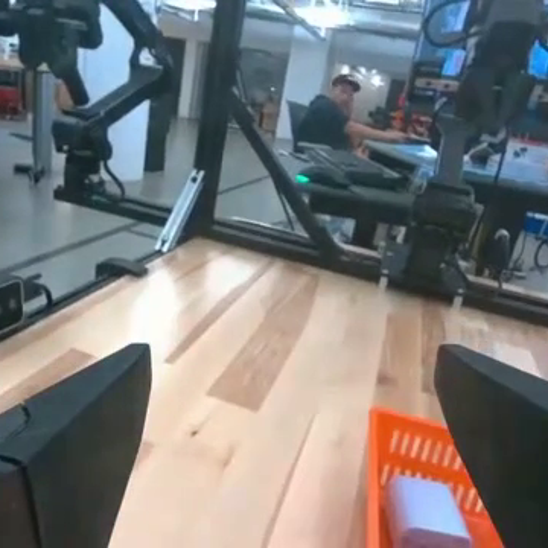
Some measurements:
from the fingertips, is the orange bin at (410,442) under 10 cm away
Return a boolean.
False
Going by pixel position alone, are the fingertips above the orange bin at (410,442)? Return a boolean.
True
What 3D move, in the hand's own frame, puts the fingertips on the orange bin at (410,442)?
9.5 cm to the right; 15.7 cm down; 16.7 cm forward
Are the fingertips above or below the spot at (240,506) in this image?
Above
